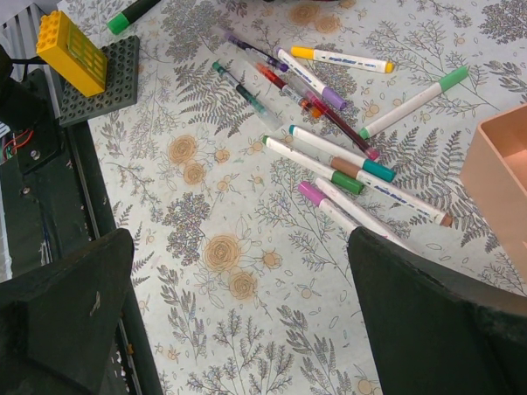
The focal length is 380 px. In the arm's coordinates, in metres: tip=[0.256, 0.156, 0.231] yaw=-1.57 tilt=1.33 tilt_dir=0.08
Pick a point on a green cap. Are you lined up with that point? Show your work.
Green cap: pixel (350, 184)
Spot straight below the gripper: (325, 311)
Offset right in the picture ≈ 0.037 m
Offset up in the picture ≈ 0.116 m
Picture right, in the arm's axes = (cos(yaw), sin(yaw)) = (cos(-1.57), sin(-1.57)) = (0.001, -1.000)
Picture up, in the arm's axes = (-sin(yaw), cos(yaw)) = (1.000, 0.001)
Move = offset right · picture right + offset up · picture up = 0.037 · (0.001, -1.000) + 0.116 · (1.000, 0.001) = (0.116, -0.037) m
Goal = tip + move = (0.256, 0.156) + (0.116, -0.037) = (0.372, 0.119) m
Length of the move = √(0.116² + (-0.037)²) = 0.122 m
Lined up (within 0.02 m)? 0.122 ≥ 0.02, so no
